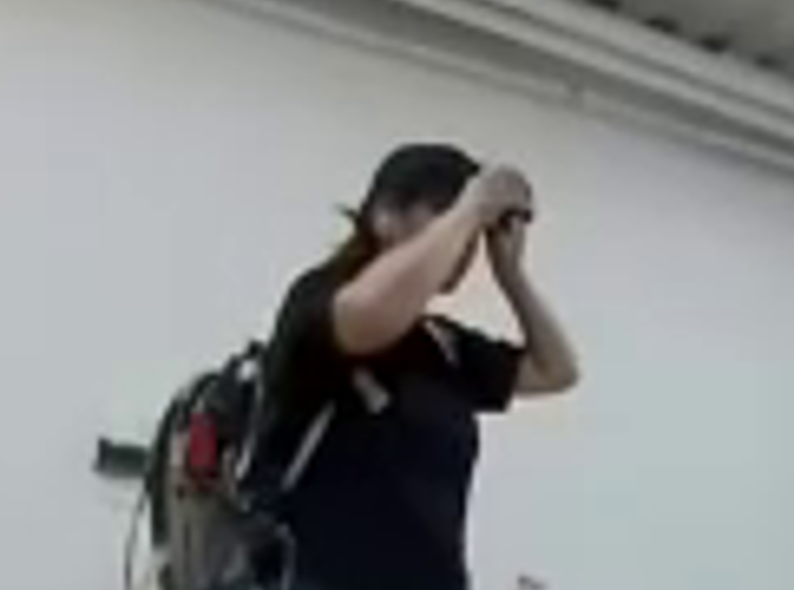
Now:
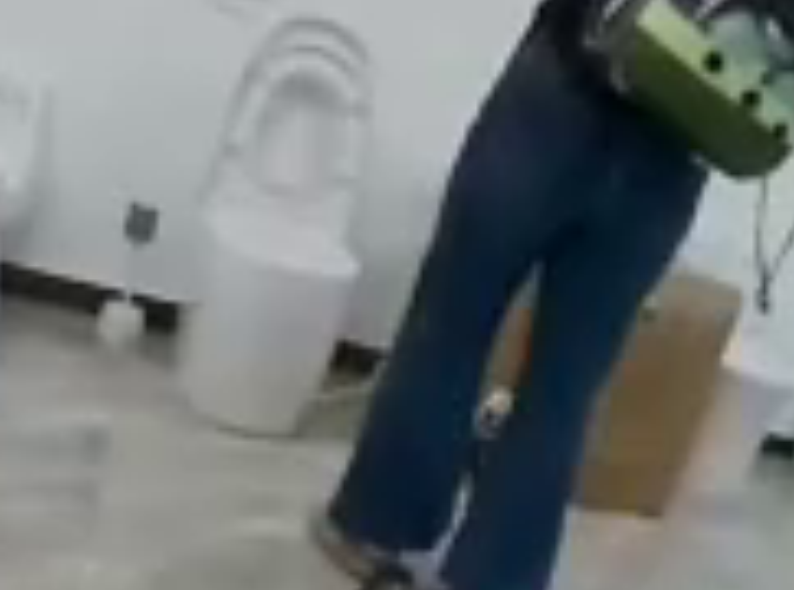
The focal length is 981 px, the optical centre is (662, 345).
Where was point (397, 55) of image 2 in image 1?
hidden
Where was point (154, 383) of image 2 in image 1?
out of view
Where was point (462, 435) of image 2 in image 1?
out of view
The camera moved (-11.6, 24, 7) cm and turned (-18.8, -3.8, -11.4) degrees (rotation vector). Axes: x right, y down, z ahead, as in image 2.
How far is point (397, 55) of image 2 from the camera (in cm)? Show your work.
Same point in image 1: hidden, so can't triangulate
Estimated depth ≈ 265.4 cm
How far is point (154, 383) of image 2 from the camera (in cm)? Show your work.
Same point in image 1: out of view, so can't triangulate
Estimated depth ≈ 220.8 cm
